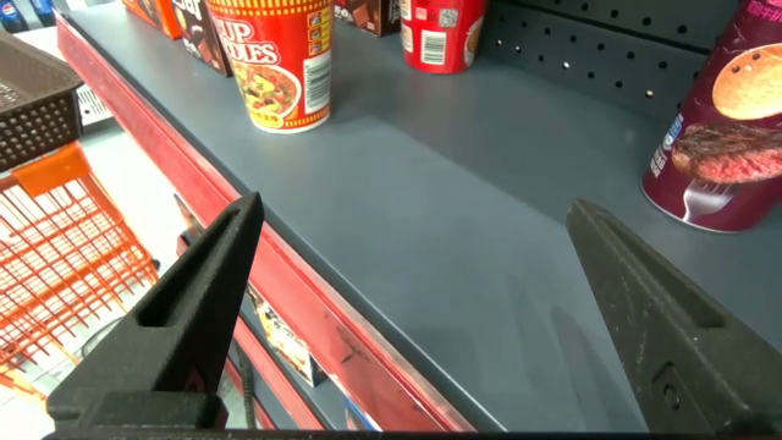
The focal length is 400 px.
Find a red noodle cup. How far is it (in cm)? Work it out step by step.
Position in the image: (441, 22)
Opposite edges: (402, 36), (478, 36)
Size in pixels = 478 - 402 = 76 px
True size: about 7.4 cm
Distance from the camera = focal length * true size / size in pixels = 400 * 7.4 / 76 = 38.9 cm
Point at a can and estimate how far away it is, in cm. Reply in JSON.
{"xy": [273, 31], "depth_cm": 26.6}
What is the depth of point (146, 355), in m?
0.069
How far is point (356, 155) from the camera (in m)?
0.315
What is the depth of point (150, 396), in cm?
6.1
